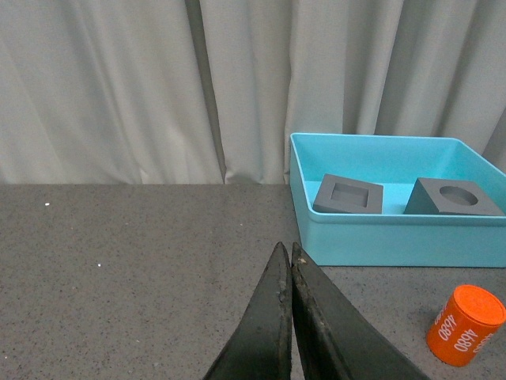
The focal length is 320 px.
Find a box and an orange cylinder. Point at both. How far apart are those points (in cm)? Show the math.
Box: at (421, 237), depth: about 41.3 cm
Orange cylinder: at (473, 314), depth: about 30.4 cm
Gap in the image plane: about 6.0 cm
Depth gap = 41.3 - 30.4 = 10.9 cm
Distance = sqrt(gap in the image plane^2 + depth gap^2) = sqrt(6.0^2 + 10.9^2) = 12.4 cm
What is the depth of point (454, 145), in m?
0.597
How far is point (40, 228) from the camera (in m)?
0.504
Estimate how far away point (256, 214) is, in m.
0.551
